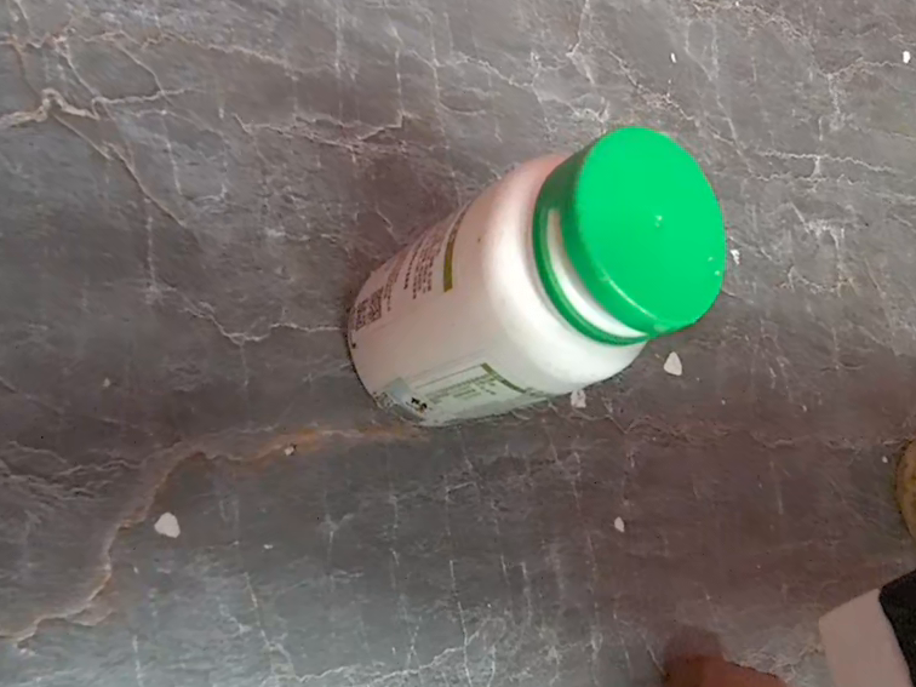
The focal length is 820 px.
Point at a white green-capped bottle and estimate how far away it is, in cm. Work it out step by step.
Location: (515, 298)
Edge pixels: (479, 195), (601, 383)
Size in pixels = √((601 - 479)² + (383 - 195)²) = 224 px
True size ≈ 4.8 cm
Distance = focal length × true size / size in pixels = 820 × 4.8 / 224 = 17.6 cm
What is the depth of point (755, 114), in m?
0.357
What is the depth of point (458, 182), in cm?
27.7
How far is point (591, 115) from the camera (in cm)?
31.1
